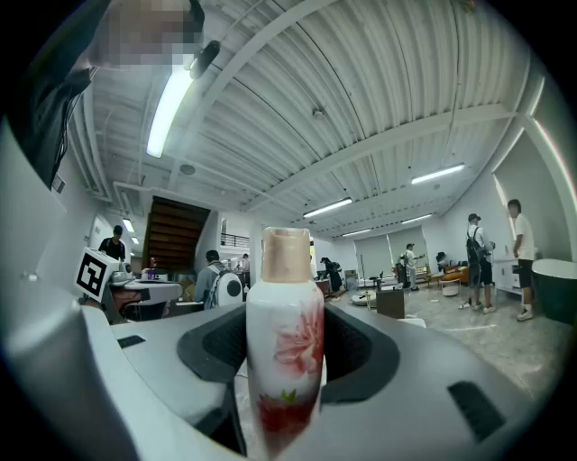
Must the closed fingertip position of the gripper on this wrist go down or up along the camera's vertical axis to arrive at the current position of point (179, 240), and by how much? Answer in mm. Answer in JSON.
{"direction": "down", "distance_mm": 177}

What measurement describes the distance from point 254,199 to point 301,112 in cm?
197.6

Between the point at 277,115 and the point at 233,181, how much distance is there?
1.42m

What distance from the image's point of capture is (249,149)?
1.68 meters

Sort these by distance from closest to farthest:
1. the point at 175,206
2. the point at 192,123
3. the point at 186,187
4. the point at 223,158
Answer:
the point at 192,123
the point at 223,158
the point at 186,187
the point at 175,206

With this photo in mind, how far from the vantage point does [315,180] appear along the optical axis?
8.196 feet

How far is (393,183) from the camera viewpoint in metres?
2.55

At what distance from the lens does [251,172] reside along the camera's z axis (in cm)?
213.9

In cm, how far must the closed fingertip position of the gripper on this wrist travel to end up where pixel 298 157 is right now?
216.7

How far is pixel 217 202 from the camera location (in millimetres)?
2553

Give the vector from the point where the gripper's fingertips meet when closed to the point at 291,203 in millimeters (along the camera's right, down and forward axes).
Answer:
(63, -740, 3213)

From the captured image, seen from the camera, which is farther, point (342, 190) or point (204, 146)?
point (342, 190)

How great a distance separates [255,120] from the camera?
1.29 meters

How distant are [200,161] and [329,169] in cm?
197.4

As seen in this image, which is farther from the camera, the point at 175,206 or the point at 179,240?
the point at 179,240

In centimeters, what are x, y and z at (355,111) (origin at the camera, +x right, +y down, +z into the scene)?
(77.2, -140.7, 118.3)

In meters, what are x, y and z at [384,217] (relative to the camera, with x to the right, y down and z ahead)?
(3.487, -0.522, 4.392)

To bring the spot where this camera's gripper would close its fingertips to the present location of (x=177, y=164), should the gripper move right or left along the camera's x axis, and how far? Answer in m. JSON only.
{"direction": "left", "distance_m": 1.511}

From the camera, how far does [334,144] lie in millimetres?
1693

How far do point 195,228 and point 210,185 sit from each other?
51.18 inches

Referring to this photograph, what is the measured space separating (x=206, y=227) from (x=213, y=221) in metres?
0.37

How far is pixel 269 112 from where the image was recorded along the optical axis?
1.21 metres

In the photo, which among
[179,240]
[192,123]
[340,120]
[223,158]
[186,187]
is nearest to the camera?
[192,123]

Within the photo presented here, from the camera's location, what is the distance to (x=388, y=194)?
2.96 metres

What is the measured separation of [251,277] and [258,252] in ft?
2.06

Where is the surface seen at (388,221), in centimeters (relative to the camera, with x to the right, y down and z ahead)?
(357.9, -38.6, 430.4)

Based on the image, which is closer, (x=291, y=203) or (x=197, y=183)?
(x=197, y=183)
